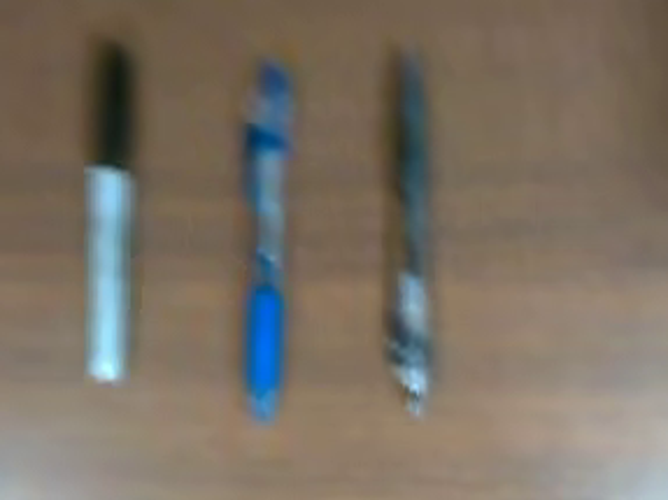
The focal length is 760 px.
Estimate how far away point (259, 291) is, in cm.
30.4
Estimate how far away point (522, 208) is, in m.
0.31
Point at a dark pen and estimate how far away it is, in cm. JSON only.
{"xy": [410, 233], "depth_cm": 30.5}
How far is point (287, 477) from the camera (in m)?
0.32
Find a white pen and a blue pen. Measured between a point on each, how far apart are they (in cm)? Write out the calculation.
White pen: at (105, 212), depth ≈ 30.1 cm
Blue pen: at (264, 245), depth ≈ 30.6 cm
Offset in the image plane ≈ 6.4 cm
Depth offset = 30.6 - 30.1 = 0.5 cm
Straight-line distance = √(offset in the image plane² + depth offset²) = √(6.4² + 0.5²) = 6.4 cm
